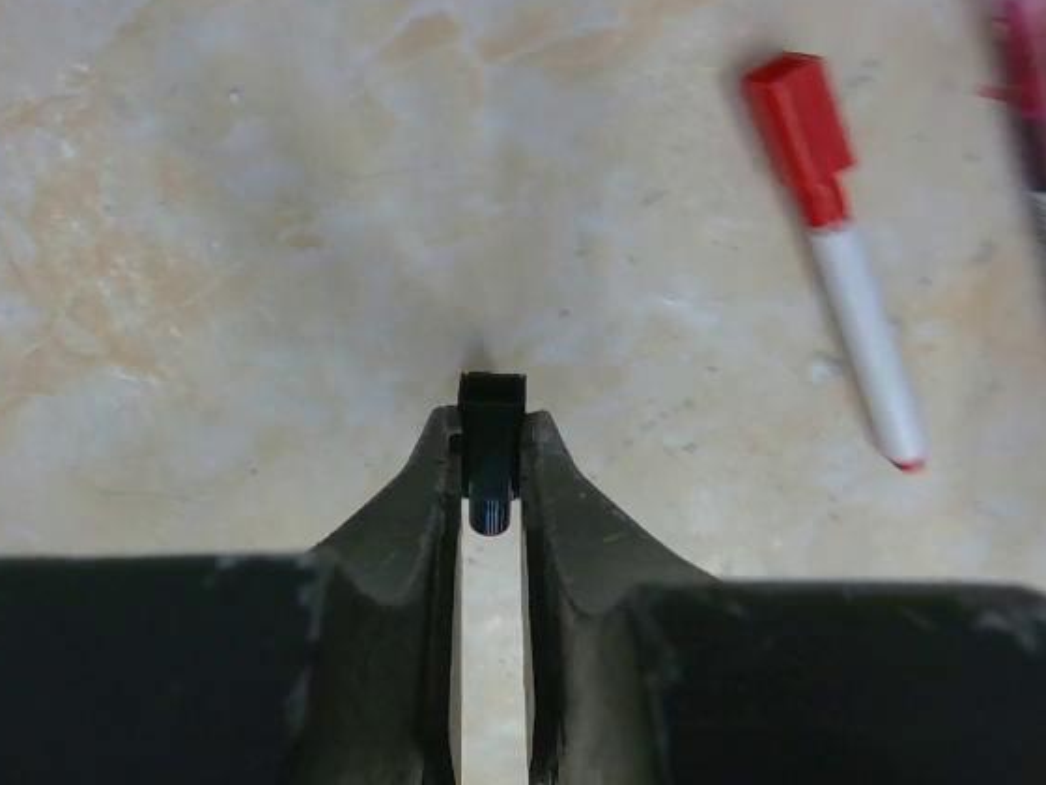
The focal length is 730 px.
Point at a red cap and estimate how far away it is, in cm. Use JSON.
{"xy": [789, 94], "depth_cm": 13.2}
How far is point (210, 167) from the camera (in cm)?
13.8
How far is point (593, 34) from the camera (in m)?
0.136
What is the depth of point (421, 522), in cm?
9.0
